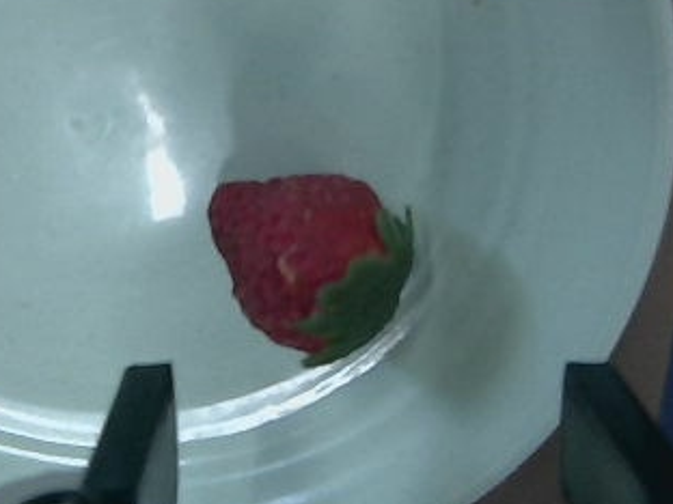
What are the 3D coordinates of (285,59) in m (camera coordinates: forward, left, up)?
(0.166, 0.008, 0.032)

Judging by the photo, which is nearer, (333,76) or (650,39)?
(650,39)

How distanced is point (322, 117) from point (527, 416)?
65 mm

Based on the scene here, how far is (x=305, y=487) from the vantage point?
208mm

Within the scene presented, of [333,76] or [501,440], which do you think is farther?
[501,440]

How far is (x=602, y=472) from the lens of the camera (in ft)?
0.46

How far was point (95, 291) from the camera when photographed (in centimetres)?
19.4

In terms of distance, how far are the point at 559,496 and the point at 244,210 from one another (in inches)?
4.08

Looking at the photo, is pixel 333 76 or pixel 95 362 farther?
pixel 95 362

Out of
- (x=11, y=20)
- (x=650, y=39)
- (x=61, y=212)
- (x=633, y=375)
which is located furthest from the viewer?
(x=633, y=375)

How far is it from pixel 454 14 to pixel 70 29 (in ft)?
0.21

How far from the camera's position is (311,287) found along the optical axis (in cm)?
16.7

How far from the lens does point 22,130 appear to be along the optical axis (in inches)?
6.93

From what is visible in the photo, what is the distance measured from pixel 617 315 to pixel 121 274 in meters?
0.09

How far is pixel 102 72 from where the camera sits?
0.17m

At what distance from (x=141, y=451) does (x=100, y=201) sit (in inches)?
2.65

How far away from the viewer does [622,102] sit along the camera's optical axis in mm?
155

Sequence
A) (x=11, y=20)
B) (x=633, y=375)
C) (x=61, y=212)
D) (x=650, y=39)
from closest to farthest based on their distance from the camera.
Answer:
(x=650, y=39) < (x=11, y=20) < (x=61, y=212) < (x=633, y=375)

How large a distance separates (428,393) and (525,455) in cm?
2.1

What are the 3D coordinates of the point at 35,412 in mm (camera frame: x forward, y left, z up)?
(209, 62, -33)

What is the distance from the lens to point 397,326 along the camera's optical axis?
0.19 meters

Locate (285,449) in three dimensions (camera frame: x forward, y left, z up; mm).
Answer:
(207, 10, -40)

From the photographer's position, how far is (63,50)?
0.550 feet
